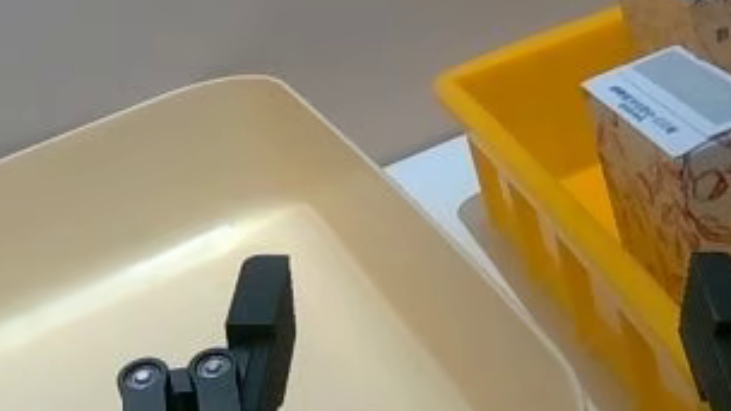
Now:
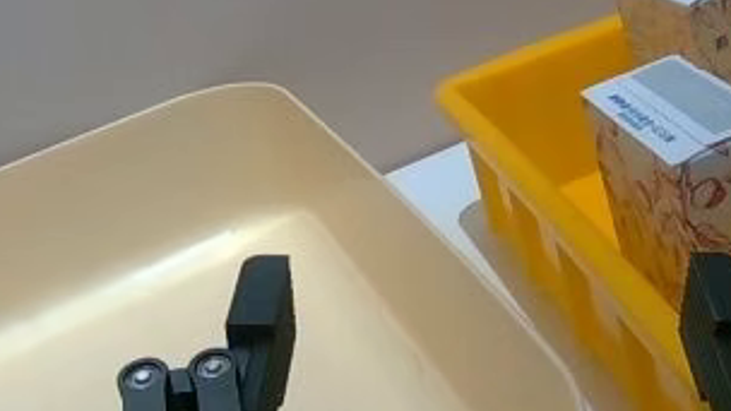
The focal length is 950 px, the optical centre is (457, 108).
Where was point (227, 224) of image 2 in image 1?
[225, 218]
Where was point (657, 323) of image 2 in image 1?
[658, 317]
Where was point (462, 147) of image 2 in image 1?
[462, 140]
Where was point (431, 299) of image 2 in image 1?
[430, 292]
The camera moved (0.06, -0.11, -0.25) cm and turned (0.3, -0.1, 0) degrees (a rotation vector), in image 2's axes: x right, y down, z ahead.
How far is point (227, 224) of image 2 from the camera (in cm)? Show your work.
Same point in image 1: (225, 218)
Lens distortion: small
With the camera's turn undone = (225, 218) rotated by (-0.3, 0.1, 0) degrees = (227, 223)
Shift in y = 223 − 224 = -1 px, too small to triangulate
Estimated depth ≈ 48.2 cm
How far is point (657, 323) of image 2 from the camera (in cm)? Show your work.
Same point in image 1: (658, 317)
Lens distortion: small
With the camera's turn undone = (658, 317) rotated by (-0.3, 0.1, 0) degrees = (660, 322)
Shift in x = 660 − 657 = 3 px, too small to triangulate
Estimated depth ≈ 24.2 cm
